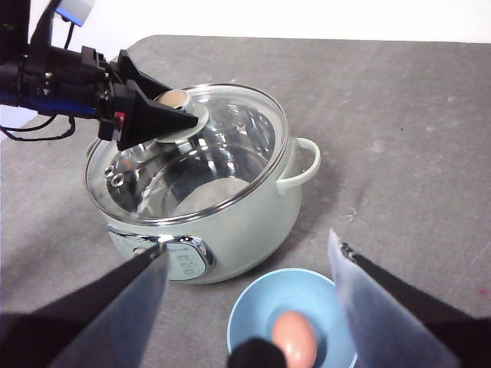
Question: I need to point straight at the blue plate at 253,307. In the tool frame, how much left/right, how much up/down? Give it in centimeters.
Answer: 0.2 centimeters right, 17.4 centimeters down

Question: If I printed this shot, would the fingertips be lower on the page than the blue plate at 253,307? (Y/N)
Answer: N

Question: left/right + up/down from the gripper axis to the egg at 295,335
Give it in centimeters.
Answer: 4.1 centimeters right, 17.8 centimeters down

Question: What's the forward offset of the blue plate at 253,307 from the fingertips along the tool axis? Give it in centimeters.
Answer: 16.7 centimeters

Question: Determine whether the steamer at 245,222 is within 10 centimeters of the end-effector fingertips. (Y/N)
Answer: N

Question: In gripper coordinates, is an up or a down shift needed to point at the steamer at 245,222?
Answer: down

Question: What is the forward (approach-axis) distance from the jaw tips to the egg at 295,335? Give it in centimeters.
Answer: 13.5 centimeters

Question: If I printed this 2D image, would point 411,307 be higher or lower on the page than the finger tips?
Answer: lower

